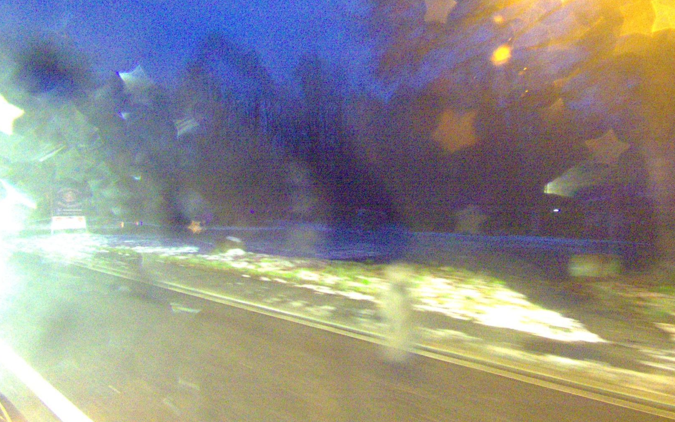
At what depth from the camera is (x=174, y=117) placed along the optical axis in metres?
62.3

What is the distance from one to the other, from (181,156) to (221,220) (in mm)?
36094

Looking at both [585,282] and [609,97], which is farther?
[609,97]

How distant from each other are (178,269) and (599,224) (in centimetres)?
3237

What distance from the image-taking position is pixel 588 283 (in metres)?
8.55

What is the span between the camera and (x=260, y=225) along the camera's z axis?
41.8 meters

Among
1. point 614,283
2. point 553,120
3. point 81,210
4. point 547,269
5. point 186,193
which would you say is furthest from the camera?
point 186,193

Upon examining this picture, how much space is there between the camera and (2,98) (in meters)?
33.0

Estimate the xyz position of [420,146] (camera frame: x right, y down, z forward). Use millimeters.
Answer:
(10146, -7728, 50882)

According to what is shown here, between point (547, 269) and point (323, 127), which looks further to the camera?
point (323, 127)

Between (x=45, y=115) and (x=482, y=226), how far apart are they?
34.3 metres

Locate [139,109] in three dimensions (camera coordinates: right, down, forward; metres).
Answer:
(-33.06, -16.51, 68.15)

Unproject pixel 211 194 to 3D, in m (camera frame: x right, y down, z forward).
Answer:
(-13.92, -1.80, 45.51)

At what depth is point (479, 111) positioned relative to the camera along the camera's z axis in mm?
12188

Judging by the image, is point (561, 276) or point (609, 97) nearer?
point (561, 276)

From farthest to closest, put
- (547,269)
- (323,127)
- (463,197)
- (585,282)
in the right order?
(323,127), (463,197), (547,269), (585,282)

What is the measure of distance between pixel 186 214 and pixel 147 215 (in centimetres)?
706

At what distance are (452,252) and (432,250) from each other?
1.32m

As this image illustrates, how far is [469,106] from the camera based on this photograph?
11.9 metres

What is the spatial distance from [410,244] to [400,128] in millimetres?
34592

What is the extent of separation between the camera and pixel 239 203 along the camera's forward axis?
3985 cm

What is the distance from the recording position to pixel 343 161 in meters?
54.6

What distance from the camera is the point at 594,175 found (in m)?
47.2
